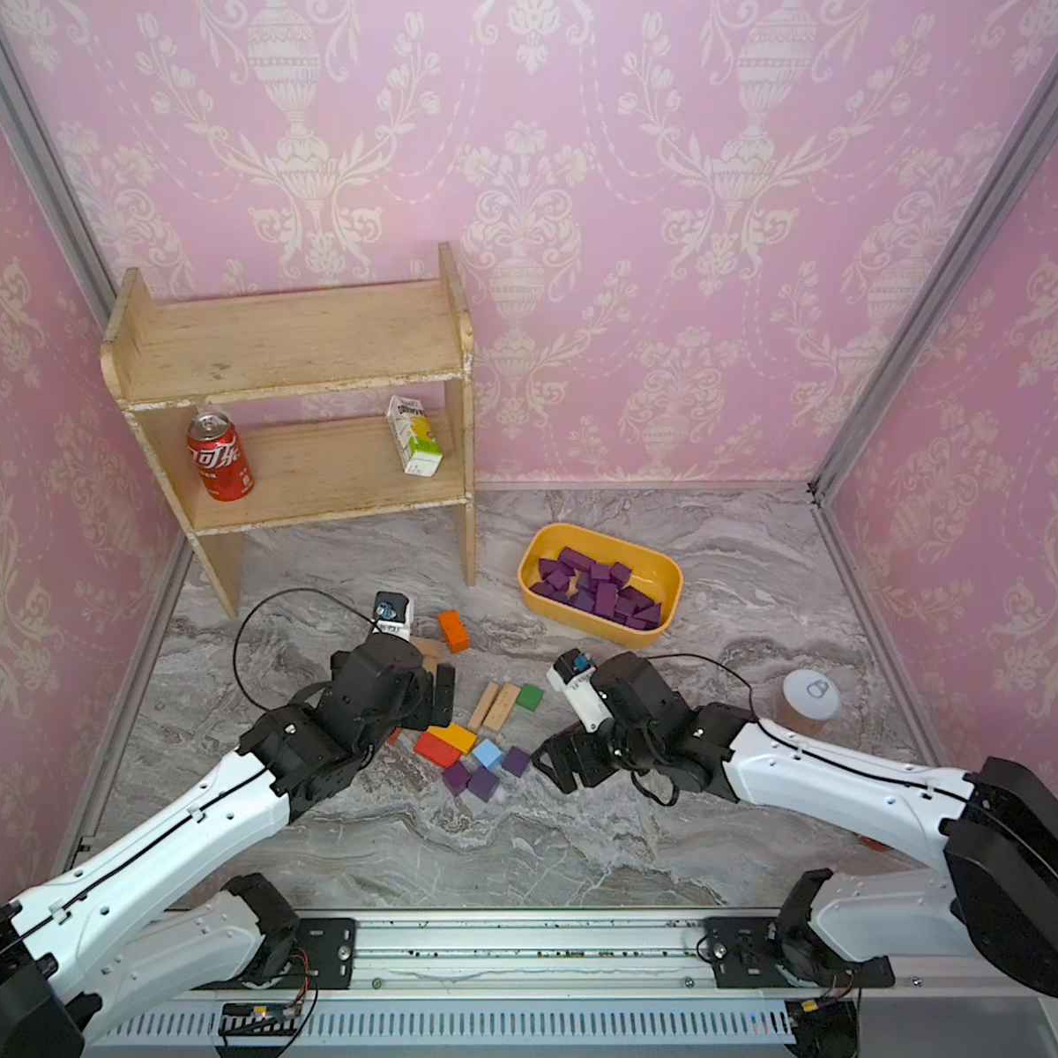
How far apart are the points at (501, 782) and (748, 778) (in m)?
0.388
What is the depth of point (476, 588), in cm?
108.4
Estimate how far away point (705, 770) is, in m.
0.605
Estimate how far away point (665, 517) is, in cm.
119.1
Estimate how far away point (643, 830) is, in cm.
84.4
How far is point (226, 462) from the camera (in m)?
0.857
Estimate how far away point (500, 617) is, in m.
1.053
